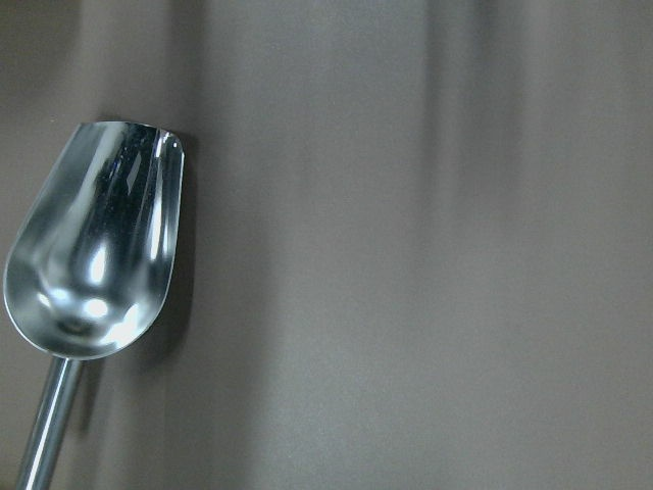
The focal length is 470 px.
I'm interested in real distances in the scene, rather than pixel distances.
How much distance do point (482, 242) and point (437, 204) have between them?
37mm

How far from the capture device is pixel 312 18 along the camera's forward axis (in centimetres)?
29.7

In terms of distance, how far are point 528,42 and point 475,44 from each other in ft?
0.104

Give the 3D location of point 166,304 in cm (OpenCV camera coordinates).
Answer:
(-10.7, 4.1, 31.3)

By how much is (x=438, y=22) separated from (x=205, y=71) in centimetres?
14.9

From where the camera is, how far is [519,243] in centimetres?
29.9

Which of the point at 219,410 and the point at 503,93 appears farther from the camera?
the point at 219,410

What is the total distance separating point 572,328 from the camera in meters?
0.301

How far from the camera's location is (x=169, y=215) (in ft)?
0.898

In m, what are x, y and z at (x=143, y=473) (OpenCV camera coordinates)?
(-0.125, 0.156, 0.320)

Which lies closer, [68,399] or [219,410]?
[68,399]

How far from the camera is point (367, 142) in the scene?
0.983 ft

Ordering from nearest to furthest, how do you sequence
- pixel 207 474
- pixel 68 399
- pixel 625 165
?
pixel 68 399
pixel 625 165
pixel 207 474

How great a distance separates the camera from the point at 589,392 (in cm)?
30.3

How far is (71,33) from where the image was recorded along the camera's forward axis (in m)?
0.305

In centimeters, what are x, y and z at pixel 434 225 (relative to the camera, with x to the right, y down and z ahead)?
(6.8, -1.2, 30.1)

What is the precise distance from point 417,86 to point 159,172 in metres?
0.165

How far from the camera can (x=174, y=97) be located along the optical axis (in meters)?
0.303

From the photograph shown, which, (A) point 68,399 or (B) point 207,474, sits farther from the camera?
(B) point 207,474

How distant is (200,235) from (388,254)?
123 millimetres

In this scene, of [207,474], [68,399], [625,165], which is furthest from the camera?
[207,474]

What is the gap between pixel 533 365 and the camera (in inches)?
11.96

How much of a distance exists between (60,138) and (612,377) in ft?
1.277
